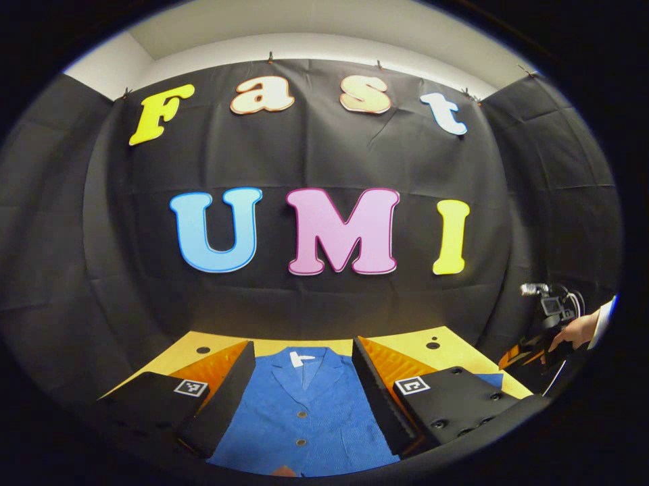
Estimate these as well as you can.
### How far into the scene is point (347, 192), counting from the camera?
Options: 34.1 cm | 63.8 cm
63.8 cm

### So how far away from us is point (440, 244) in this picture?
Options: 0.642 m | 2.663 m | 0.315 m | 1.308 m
0.642 m

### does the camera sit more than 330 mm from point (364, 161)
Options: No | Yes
Yes

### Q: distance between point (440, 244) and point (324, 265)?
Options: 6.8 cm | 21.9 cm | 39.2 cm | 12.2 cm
39.2 cm

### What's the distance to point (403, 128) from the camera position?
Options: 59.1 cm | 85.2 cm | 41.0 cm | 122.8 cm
59.1 cm

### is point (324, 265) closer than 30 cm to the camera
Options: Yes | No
No

